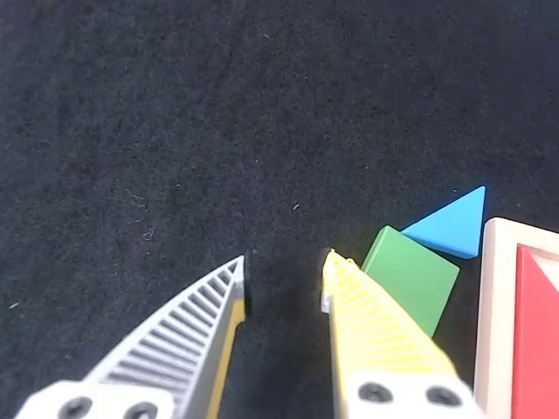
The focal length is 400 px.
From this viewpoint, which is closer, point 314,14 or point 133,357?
point 133,357

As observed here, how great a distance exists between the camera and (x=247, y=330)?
6.10 inches

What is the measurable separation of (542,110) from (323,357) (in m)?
0.170

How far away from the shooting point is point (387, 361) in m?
0.088

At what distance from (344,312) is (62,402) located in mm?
69

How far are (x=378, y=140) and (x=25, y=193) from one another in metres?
0.155

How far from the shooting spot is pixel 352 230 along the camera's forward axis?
17.3 centimetres

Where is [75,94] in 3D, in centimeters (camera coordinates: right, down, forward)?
(-8.7, -4.9, 17.8)

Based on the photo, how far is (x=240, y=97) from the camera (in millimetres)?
188

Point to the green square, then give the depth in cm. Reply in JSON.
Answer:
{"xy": [410, 275], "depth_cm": 15.9}

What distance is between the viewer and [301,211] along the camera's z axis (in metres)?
0.173

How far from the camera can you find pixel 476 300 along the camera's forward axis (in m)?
0.169

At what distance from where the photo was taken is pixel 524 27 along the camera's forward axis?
0.730 ft

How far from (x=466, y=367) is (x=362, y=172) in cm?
9.1

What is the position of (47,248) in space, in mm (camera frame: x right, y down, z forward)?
(-87, 17, 156)

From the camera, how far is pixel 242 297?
11.7cm

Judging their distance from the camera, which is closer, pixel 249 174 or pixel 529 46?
pixel 249 174

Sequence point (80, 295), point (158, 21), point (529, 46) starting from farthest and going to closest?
point (529, 46) > point (158, 21) > point (80, 295)
